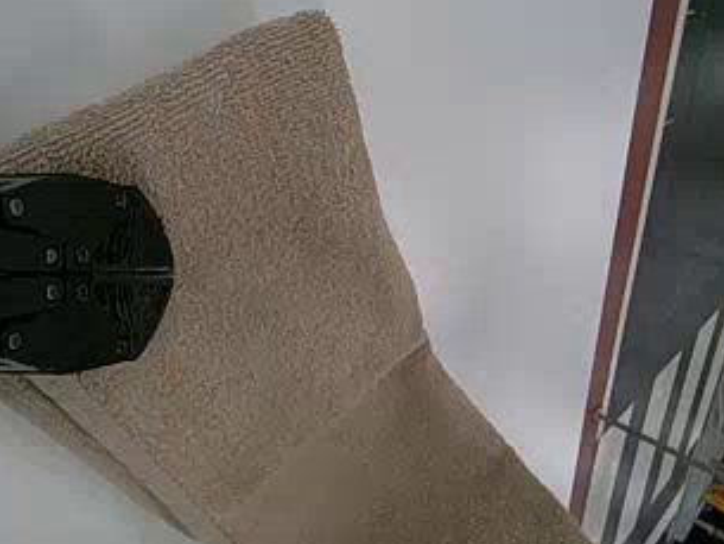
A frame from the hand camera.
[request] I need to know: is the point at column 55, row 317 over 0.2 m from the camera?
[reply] Nope
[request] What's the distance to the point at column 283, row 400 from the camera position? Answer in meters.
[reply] ~0.255 m
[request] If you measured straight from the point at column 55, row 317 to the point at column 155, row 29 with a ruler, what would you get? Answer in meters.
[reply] ~0.109 m
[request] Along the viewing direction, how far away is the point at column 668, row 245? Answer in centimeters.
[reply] ~332.6 cm
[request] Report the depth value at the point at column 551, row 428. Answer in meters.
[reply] ~0.570 m
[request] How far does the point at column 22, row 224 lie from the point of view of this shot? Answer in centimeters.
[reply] ~12.5 cm
